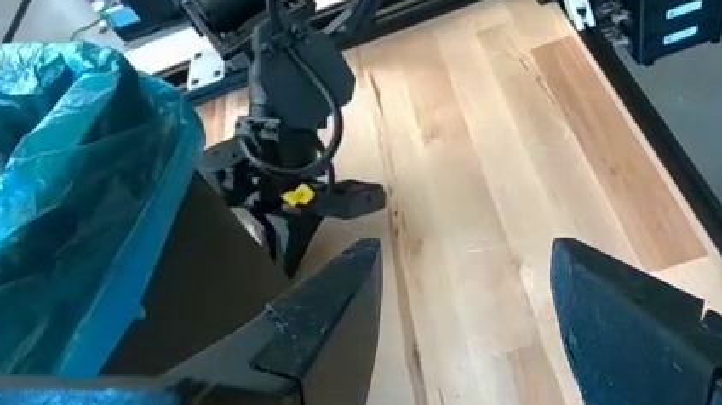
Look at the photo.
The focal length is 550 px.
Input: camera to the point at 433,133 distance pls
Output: 53.6 cm
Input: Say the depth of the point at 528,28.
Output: 57.0 cm
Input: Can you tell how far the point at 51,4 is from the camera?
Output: 315.4 cm
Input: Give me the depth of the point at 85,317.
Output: 21.5 cm
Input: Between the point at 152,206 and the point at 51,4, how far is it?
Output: 350.7 cm
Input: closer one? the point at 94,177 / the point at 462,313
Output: the point at 94,177
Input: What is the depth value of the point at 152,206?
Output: 25.0 cm
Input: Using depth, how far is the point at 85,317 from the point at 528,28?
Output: 50.8 cm
